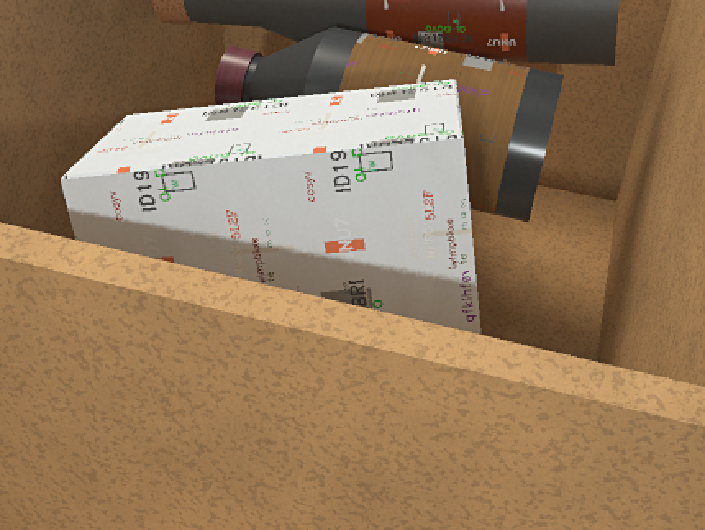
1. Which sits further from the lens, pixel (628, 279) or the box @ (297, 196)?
Pixel (628, 279)
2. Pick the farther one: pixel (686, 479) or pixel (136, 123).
Pixel (136, 123)
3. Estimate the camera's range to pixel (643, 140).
Approx. 20.8 inches
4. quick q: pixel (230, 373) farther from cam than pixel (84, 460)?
No
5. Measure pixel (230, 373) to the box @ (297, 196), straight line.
Approx. 2.3 inches
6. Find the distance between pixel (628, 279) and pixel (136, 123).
Approx. 9.5 inches
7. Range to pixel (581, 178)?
Approx. 24.9 inches
